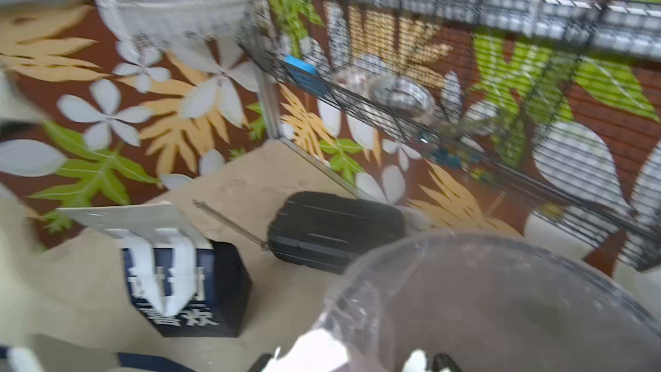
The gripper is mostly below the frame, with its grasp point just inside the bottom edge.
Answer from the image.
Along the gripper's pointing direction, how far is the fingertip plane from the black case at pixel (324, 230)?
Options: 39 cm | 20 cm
39 cm
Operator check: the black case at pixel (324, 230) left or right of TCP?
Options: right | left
left
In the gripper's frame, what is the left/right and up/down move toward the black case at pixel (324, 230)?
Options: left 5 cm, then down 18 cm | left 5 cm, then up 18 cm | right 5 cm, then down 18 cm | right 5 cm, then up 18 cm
left 5 cm, then down 18 cm
